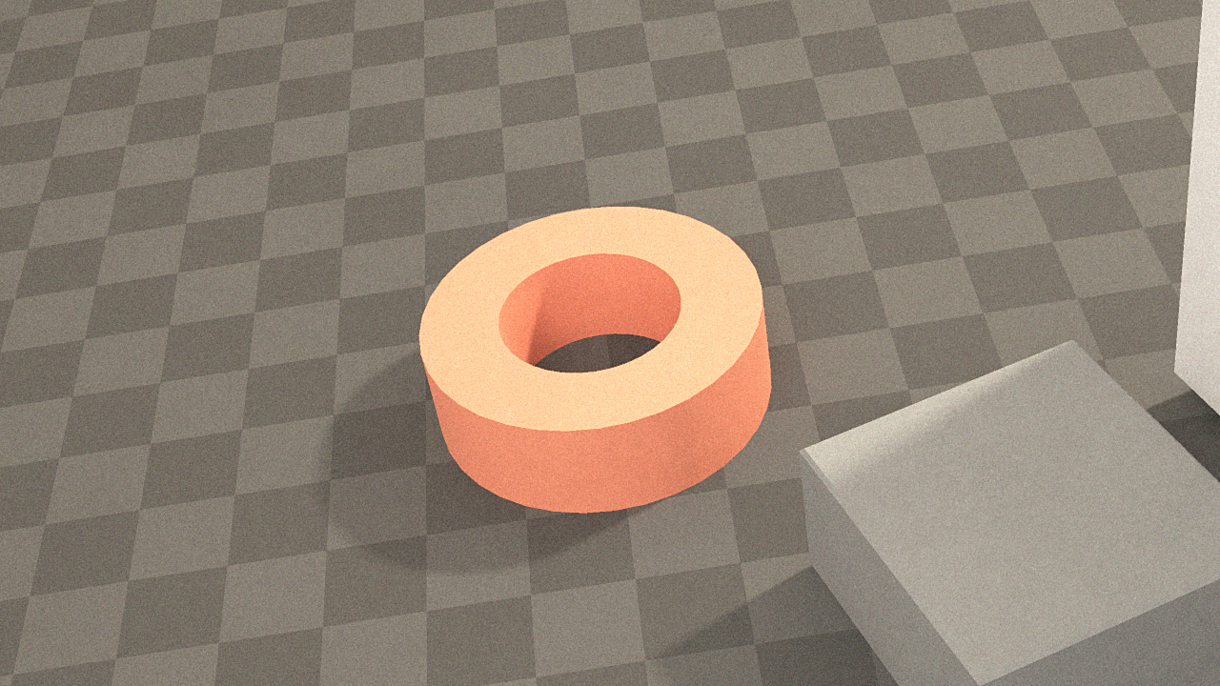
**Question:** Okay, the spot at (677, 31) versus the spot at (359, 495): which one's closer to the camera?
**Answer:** The spot at (359, 495)

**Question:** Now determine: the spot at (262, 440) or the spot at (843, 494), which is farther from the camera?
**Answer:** The spot at (262, 440)

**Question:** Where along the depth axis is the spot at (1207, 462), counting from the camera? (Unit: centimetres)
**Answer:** About 30.2 centimetres

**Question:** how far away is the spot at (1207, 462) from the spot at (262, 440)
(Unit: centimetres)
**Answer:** About 16.3 centimetres

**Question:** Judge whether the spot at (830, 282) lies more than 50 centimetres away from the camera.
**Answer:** No

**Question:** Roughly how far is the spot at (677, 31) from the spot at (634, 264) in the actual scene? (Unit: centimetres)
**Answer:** About 10.7 centimetres

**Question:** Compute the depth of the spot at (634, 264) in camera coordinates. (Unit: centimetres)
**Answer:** About 33.4 centimetres

